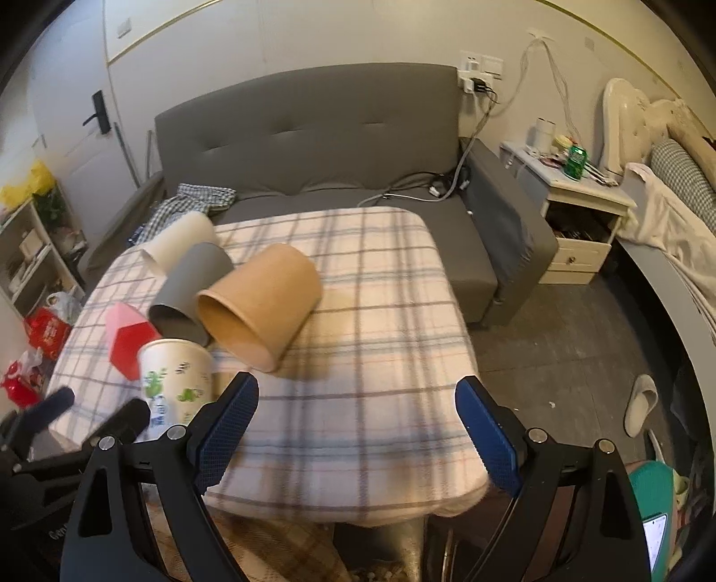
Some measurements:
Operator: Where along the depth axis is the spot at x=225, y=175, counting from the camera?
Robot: It's 86.8cm away.
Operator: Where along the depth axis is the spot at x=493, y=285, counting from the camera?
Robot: It's 60.5cm away.
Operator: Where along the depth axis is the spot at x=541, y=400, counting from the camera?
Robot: It's 64.6cm away.
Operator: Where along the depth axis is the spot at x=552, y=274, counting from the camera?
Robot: It's 91.1cm away.
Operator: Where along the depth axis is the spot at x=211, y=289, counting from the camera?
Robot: It's 18.8cm away.
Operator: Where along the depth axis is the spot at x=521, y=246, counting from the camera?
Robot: It's 50.9cm away.
